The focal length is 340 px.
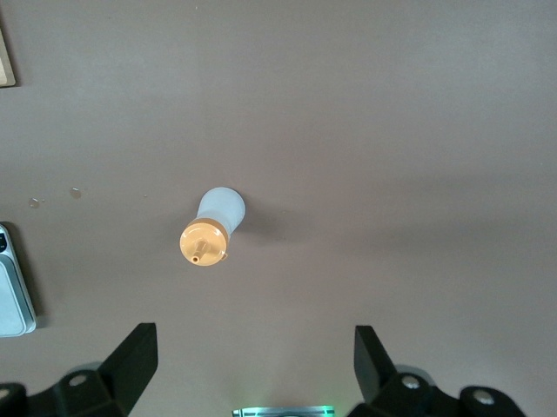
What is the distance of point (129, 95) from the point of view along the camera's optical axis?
48.8 cm

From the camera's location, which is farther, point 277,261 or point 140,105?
point 277,261

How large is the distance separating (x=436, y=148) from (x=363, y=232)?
16.6cm

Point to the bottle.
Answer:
(211, 228)

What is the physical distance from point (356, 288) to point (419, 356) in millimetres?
182

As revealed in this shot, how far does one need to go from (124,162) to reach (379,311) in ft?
1.583

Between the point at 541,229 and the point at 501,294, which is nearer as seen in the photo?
the point at 541,229

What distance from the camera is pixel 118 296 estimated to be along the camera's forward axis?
583 mm

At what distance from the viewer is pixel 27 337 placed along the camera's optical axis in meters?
0.612

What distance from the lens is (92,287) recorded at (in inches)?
22.79

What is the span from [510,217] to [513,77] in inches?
8.18

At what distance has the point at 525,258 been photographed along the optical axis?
21.30 inches

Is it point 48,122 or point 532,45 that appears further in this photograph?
point 48,122

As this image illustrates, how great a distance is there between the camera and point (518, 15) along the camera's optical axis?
44.5 cm

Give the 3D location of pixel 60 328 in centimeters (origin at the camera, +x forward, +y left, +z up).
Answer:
(60.5, 40.0, -21.6)

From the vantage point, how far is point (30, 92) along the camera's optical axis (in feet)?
1.611

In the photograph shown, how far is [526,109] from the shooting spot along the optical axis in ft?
1.564

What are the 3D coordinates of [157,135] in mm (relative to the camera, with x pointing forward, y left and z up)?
(502, 184, 112)
